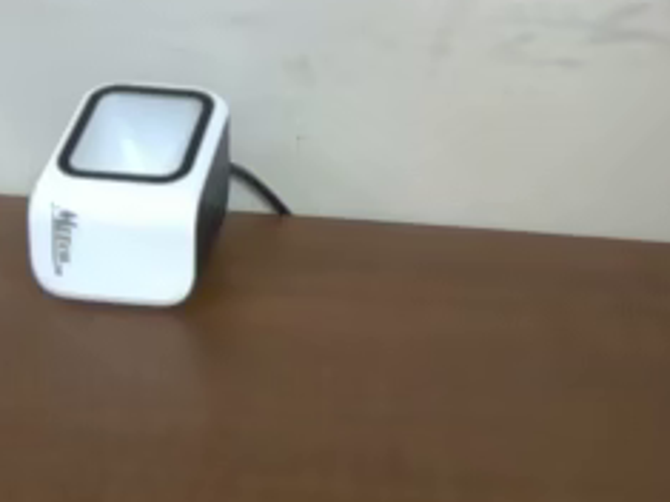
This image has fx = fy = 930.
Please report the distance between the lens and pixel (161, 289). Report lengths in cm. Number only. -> 50.8
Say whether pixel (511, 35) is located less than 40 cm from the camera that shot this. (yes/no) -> no
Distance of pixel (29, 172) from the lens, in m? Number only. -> 0.663
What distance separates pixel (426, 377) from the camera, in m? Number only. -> 0.455
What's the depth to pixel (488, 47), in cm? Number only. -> 59.5
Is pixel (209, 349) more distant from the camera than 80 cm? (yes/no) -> no
